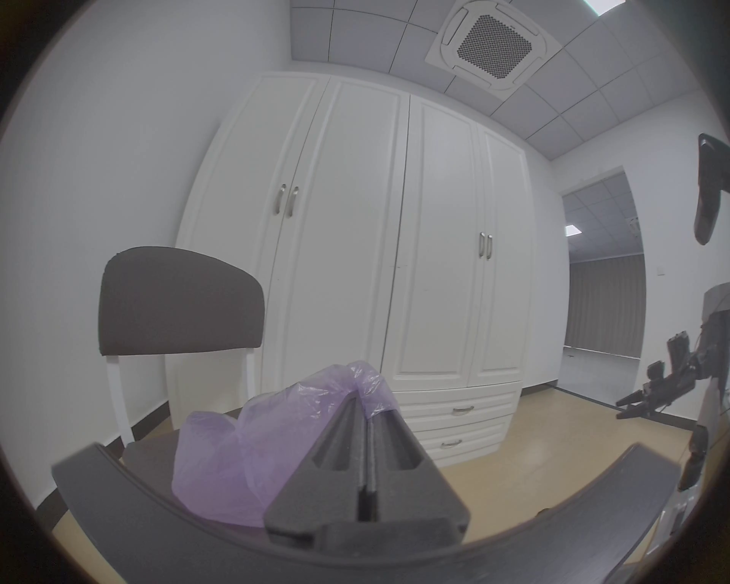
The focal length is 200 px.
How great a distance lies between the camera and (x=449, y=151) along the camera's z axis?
723 millimetres

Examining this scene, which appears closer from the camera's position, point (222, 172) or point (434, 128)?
point (222, 172)

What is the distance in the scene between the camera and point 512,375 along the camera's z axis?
2.552ft

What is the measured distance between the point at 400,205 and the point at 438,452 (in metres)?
1.053

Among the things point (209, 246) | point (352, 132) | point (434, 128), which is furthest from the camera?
point (434, 128)

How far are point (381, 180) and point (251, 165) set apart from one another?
47.7 cm

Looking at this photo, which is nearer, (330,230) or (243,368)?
(243,368)

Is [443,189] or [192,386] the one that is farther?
[443,189]

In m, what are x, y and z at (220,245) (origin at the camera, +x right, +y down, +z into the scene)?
(-0.475, -0.159, 0.553)

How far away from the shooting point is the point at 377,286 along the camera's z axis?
2.141 ft

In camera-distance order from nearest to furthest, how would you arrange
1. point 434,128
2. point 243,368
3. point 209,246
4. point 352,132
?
point 243,368 → point 209,246 → point 352,132 → point 434,128

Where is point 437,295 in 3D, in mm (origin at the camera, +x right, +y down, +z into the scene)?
(266, 10, 697)

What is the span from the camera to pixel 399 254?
66.9cm

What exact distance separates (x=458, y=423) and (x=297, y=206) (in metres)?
1.070

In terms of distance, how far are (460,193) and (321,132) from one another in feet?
2.013

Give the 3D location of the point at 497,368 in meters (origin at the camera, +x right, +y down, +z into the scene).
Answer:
(0.610, 0.343, 0.760)

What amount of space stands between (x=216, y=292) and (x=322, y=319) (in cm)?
32.5

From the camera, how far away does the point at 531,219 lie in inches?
32.14

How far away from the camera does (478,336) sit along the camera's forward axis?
0.736m

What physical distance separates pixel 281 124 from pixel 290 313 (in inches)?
28.81

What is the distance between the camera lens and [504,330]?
0.766m

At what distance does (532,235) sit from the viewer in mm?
813

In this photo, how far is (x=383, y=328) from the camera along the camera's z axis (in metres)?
0.656
